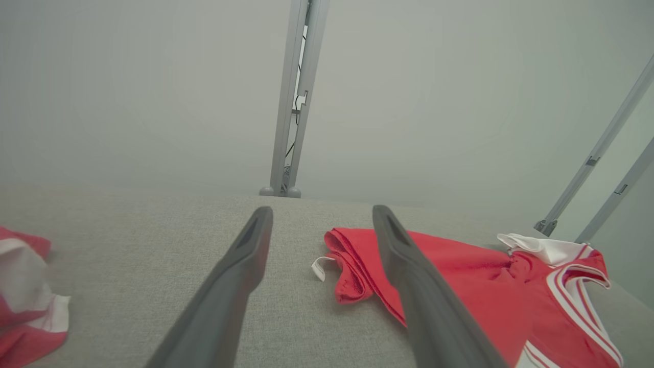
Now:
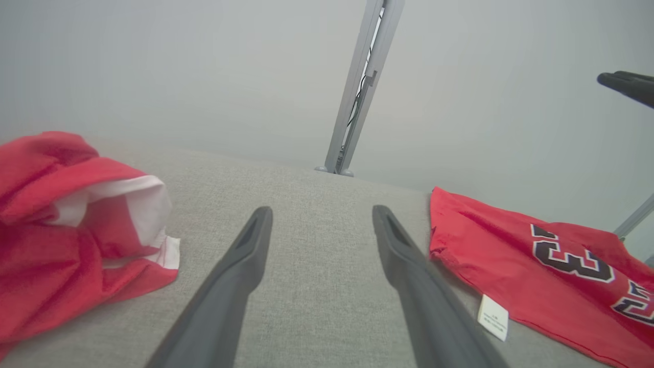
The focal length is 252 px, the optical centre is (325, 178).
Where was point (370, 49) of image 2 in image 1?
[299, 67]
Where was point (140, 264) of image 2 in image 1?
[16, 333]
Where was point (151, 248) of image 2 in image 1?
[31, 312]
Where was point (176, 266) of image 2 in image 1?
[64, 328]
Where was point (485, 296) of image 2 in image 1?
hidden
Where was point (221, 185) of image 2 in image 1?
[133, 227]
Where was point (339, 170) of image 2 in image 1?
[286, 189]
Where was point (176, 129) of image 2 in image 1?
[102, 165]
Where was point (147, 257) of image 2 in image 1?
[29, 323]
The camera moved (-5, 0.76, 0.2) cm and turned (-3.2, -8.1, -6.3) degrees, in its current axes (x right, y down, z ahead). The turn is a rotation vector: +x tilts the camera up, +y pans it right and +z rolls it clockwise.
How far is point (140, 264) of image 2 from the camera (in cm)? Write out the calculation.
Same point in image 1: (16, 333)
Lens distortion: too large to triangulate
Depth ≈ 15.9 cm
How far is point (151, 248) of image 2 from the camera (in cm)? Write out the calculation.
Same point in image 1: (31, 312)
Lens distortion: too large to triangulate
Depth ≈ 17.4 cm
